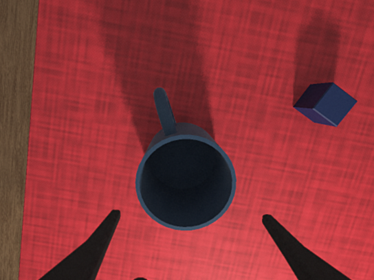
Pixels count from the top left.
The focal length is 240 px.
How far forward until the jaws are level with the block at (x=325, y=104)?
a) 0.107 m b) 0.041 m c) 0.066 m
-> a) 0.107 m
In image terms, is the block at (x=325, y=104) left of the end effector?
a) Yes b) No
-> b) No
